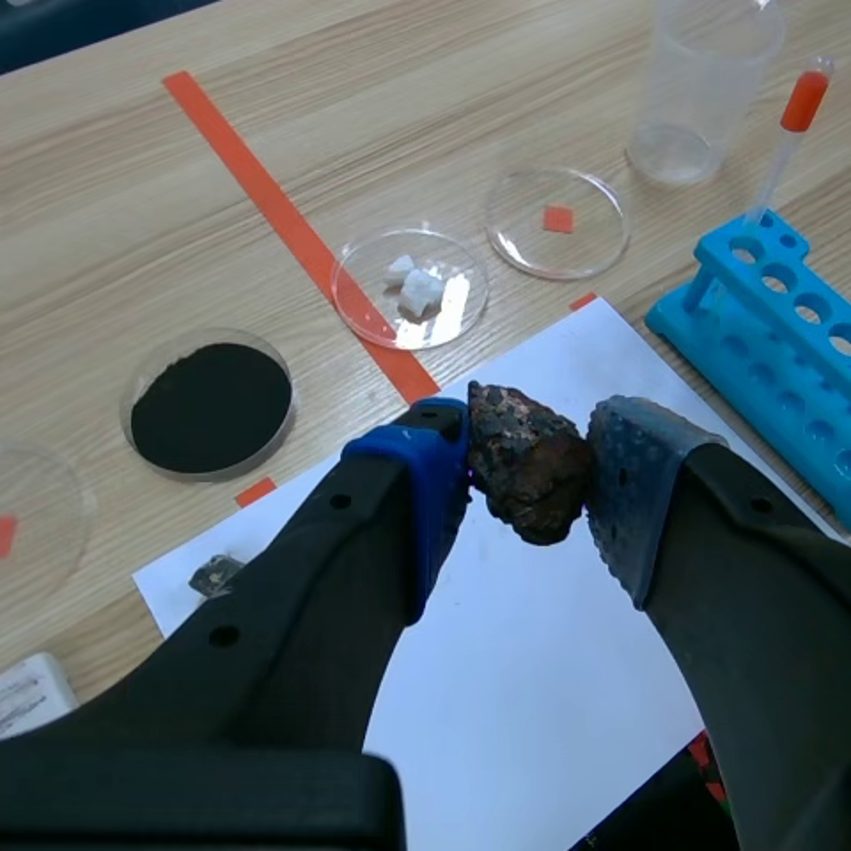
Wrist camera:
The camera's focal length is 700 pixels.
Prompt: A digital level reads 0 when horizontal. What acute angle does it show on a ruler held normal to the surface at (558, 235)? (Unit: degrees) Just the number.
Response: 90

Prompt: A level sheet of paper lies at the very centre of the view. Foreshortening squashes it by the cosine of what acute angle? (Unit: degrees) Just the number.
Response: 29

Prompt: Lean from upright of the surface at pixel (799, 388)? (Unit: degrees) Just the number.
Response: 83

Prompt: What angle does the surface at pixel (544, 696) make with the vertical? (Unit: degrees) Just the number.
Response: 90

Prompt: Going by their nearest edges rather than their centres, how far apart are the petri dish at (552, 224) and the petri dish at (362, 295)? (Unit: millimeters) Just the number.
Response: 17

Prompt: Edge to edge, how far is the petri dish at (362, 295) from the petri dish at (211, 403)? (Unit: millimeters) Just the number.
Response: 46

